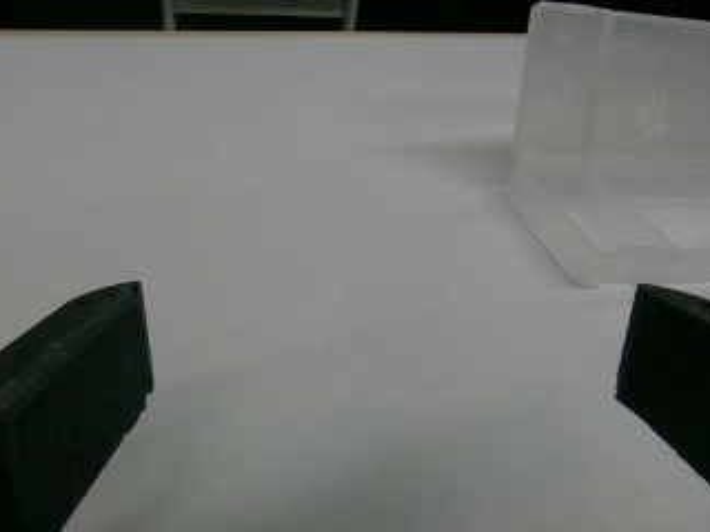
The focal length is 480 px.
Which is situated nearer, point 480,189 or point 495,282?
point 495,282

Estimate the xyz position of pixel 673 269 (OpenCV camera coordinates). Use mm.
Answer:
(141, 1, 216)

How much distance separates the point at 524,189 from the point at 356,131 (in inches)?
4.19

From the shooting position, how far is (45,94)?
27.6cm

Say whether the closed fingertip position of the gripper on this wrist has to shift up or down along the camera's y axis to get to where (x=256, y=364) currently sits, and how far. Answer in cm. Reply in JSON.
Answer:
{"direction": "down", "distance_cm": 2.5}

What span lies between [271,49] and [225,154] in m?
0.169

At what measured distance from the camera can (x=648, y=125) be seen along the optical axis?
26.3cm

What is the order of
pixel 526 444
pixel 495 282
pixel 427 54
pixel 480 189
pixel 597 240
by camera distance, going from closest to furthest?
1. pixel 526 444
2. pixel 495 282
3. pixel 597 240
4. pixel 480 189
5. pixel 427 54

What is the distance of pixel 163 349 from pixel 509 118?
28.3cm

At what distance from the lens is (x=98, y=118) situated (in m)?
0.263

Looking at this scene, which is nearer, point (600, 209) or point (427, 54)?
point (600, 209)

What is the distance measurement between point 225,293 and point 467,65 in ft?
1.095

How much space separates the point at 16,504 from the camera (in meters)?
0.052

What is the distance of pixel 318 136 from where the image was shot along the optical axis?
28.1 cm

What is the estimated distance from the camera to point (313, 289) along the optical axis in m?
0.186

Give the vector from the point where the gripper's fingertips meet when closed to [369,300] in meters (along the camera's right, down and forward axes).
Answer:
(-0.001, 0.006, 0.072)

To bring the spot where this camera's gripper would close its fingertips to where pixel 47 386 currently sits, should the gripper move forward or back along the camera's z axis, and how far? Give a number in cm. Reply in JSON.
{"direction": "back", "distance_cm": 5.7}

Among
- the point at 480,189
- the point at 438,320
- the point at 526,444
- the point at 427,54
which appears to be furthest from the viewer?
the point at 427,54

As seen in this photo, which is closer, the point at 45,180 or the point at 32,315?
the point at 32,315

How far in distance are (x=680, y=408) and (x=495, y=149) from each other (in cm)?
23.9

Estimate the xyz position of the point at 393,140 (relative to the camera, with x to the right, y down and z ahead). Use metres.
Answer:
(0.023, -0.075, 0.290)

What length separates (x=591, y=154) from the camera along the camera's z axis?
0.260 meters

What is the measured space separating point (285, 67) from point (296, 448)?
29.8 cm

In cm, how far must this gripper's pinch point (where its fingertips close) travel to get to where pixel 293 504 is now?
6.1

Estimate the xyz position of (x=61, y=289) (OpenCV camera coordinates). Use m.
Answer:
(-0.105, 0.008, 0.168)

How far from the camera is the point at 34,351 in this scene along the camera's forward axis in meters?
0.060

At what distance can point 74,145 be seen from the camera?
23.9 cm
